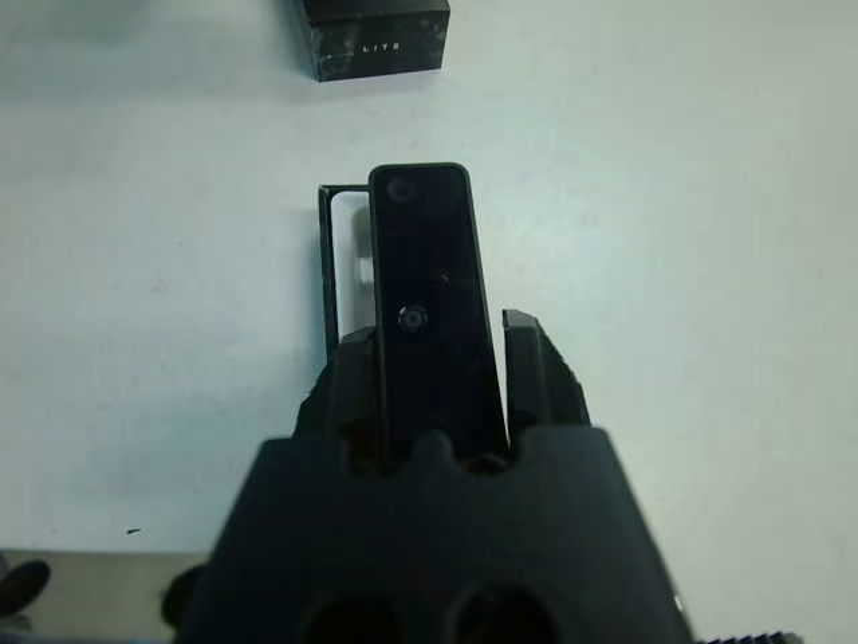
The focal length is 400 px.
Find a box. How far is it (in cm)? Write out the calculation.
Location: (355, 39)
Opposite edges: (306, 40), (444, 40)
Size in pixels = 444 − 306 = 138 px
Real size ≈ 5.3 cm
Distance = focal length × real size / size in pixels = 400 × 5.3 / 138 = 15.4 cm
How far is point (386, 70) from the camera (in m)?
0.163
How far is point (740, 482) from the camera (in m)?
0.149
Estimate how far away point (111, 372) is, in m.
0.124
